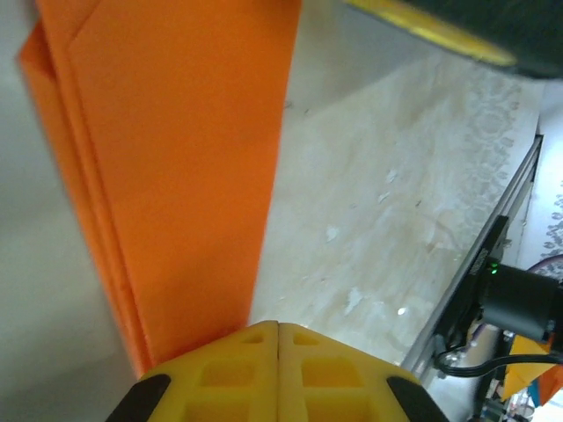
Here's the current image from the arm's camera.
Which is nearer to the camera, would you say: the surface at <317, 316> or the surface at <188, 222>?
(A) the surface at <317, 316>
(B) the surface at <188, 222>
B
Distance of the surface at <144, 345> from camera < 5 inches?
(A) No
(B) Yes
B
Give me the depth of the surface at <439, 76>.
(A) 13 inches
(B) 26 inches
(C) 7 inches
C
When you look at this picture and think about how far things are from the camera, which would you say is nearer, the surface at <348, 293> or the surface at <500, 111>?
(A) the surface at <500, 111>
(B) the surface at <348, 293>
B
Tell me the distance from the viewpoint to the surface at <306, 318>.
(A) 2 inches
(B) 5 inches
B
